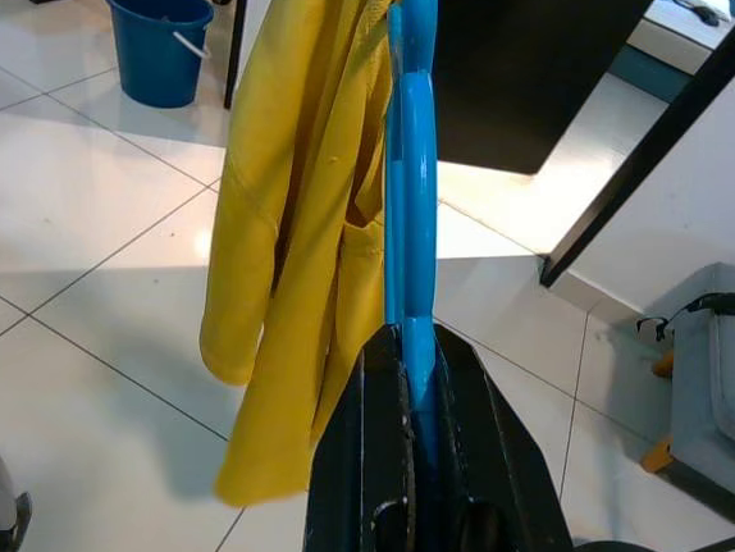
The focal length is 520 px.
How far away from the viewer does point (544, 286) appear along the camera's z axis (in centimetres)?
137.2

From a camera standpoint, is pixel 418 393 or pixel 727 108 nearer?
pixel 418 393

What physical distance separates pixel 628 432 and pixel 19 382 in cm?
117.5

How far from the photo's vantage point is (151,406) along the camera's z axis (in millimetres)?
877

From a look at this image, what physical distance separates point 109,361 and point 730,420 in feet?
3.494

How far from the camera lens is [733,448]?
88.2 cm

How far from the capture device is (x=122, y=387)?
0.878 metres

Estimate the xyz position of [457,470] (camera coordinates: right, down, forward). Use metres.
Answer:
(0.012, 0.026, 0.068)

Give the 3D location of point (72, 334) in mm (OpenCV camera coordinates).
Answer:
(-519, 103, 901)

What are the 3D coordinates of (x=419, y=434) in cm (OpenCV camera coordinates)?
(0.8, 2.4, 8.0)

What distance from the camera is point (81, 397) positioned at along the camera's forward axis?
0.849 m

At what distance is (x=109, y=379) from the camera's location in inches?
34.62

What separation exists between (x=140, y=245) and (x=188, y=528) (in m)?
0.555

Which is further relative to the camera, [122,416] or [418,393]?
[122,416]

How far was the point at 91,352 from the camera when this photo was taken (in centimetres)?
89.3

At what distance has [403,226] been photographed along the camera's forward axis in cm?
9.0

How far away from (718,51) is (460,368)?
1233 millimetres

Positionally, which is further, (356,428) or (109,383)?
(109,383)

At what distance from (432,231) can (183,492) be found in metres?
0.869

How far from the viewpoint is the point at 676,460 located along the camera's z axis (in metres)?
1.015

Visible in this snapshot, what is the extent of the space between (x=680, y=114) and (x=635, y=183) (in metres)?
0.163
